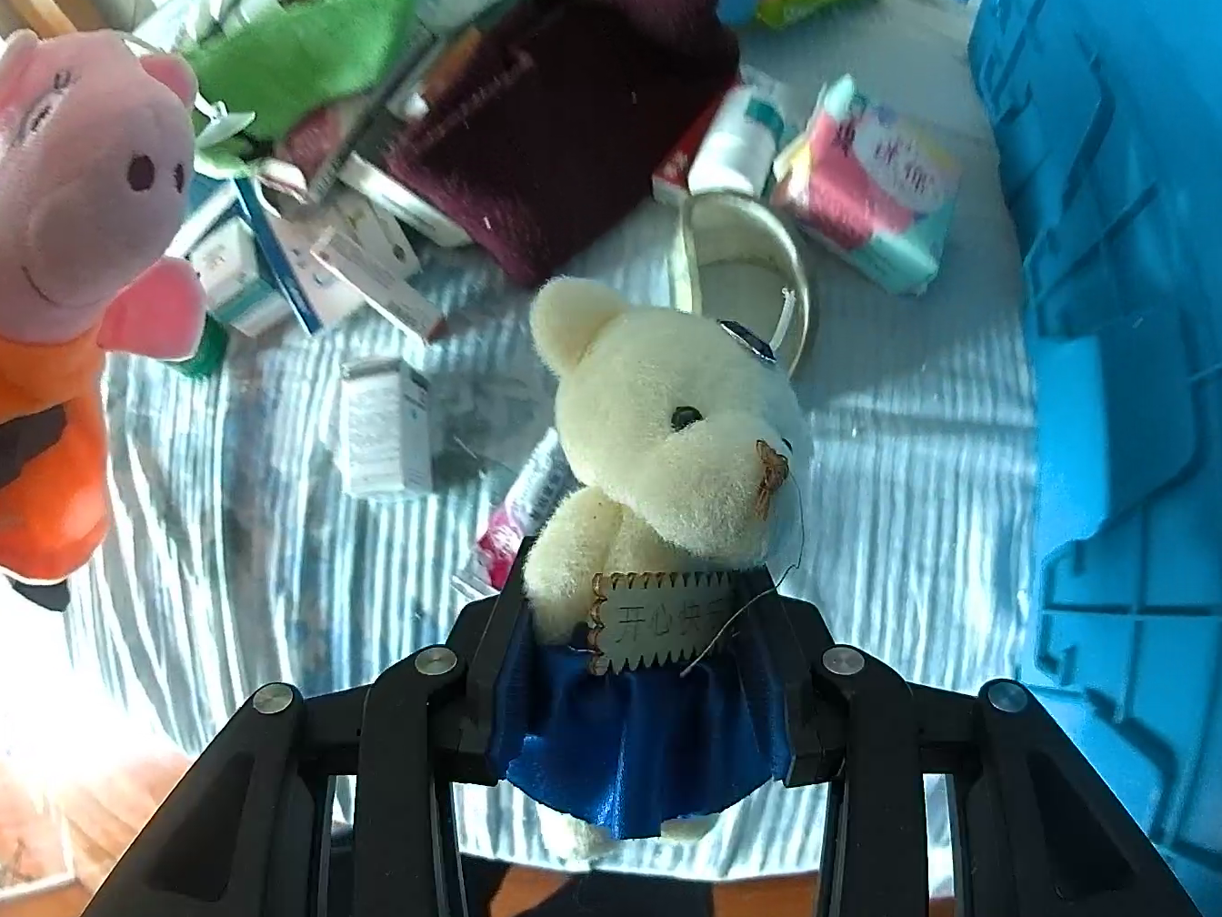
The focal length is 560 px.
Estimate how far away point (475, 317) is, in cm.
26.7
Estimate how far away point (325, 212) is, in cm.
21.9
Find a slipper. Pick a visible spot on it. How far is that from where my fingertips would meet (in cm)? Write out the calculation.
Where the fingertips would meet: pixel (650, 548), depth ≈ 12.9 cm
Slipper: pixel (741, 260), depth ≈ 25.5 cm
Forward = object depth − fingertip depth = 25.5 − 12.9 = 12.6 cm
Right of the fingertips ≈ 4.4 cm
Down from the fingertips ≈ -9.9 cm
Total distance = √(forward² + right² + down²) = √(12.6² + 4.4² + (-9.9)²) = 16.6 cm
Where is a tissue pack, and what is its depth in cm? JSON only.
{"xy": [868, 187], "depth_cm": 22.4}
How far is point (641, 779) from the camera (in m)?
0.078
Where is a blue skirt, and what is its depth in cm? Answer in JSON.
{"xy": [636, 750], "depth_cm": 8.0}
